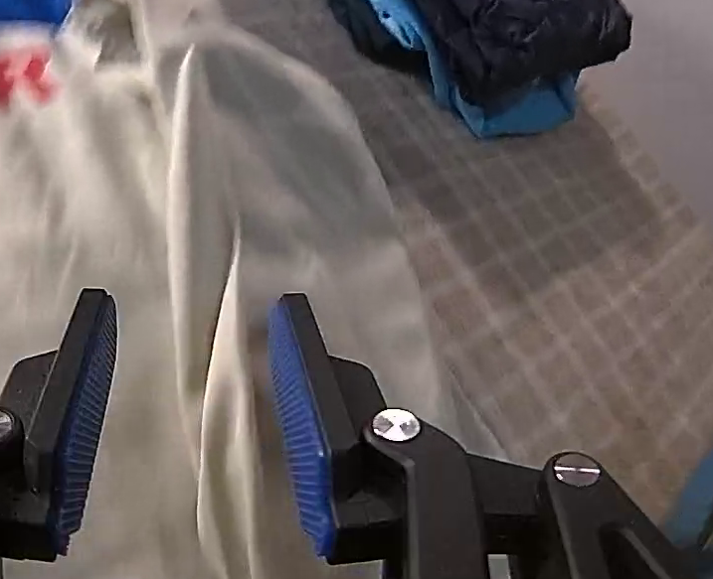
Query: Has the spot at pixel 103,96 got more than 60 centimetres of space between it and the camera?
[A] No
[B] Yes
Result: [A] No
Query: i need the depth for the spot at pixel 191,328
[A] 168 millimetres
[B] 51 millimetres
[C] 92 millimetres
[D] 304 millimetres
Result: [D] 304 millimetres
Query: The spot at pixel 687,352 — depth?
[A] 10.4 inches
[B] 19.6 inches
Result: [B] 19.6 inches
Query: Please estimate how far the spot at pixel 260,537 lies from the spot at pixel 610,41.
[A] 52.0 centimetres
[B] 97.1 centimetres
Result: [A] 52.0 centimetres
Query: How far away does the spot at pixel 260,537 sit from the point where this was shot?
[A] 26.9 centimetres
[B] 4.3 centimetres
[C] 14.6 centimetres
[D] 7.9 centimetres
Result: [A] 26.9 centimetres
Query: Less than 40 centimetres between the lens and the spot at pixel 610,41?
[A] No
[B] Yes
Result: [A] No
